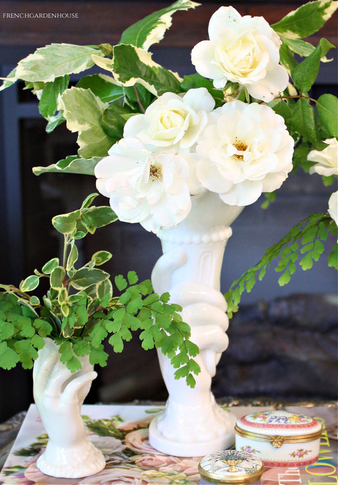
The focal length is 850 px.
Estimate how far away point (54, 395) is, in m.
0.610
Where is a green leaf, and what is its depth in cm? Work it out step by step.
Pixel: (56, 62)
Edges: (15, 72), (100, 51)
Apparent span = √((100 − 15)² + (72 − 51)²) = 88 px
True span ≈ 6.3 cm
Depth = focal length × true span ÷ apparent span = 850 × 6.3 ÷ 88 = 60.9 cm
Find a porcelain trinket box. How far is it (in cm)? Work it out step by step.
Pixel: (279, 438)
Edges: (235, 431), (319, 444)
Apparent span = √((319 − 235)² + (444 − 431)²) = 85 px
True span ≈ 6.3 cm
Depth = focal length × true span ÷ apparent span = 850 × 6.3 ÷ 85 = 63.0 cm
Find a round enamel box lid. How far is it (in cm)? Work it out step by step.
Pixel: (279, 424)
Edges: (236, 422), (320, 427)
Apparent span = √((320 − 236)² + (427 − 422)²) = 84 px
True span ≈ 6.3 cm
Depth = focal length × true span ÷ apparent span = 850 × 6.3 ÷ 84 = 63.8 cm
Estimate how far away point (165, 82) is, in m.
0.616
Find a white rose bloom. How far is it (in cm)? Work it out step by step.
Pixel: (244, 153)
Edges: (226, 203), (262, 105)
Apparent span = √((262 − 226)² + (203 − 105)²) = 104 px
True span ≈ 7.0 cm
Depth = focal length × true span ÷ apparent span = 850 × 7.0 ÷ 104 = 57.2 cm
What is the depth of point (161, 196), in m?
0.554
